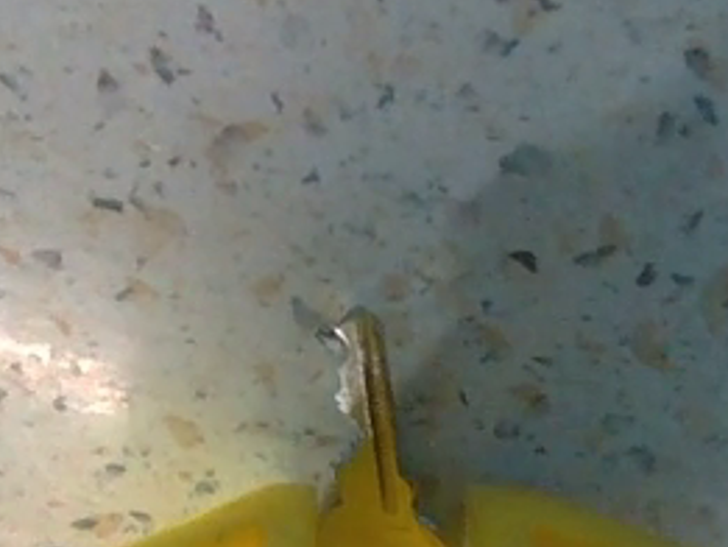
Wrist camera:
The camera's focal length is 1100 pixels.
Operator: what depth is the point at (90, 341) at
Robot: Roughly 9.2 cm
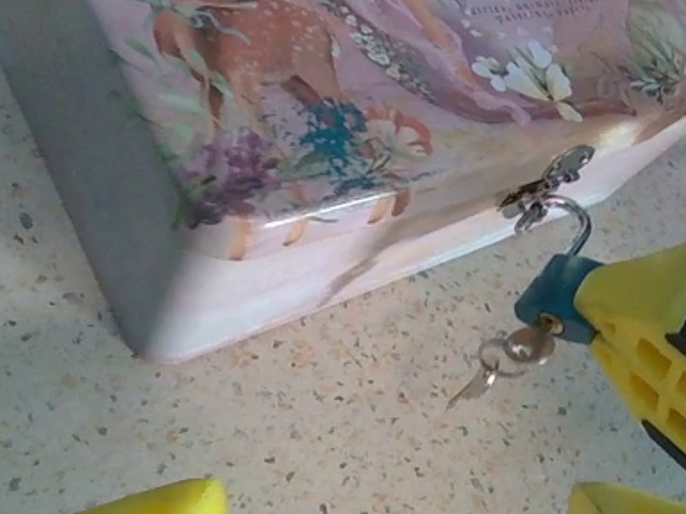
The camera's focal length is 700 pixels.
Operator: what depth is the point at (395, 259) at
Robot: Roughly 22.4 cm
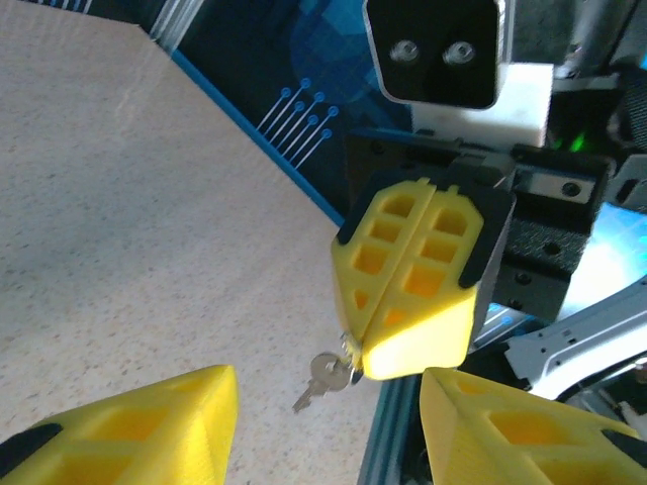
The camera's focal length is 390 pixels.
Operator: what depth is the point at (310, 247) at
Robot: Roughly 61.9 cm
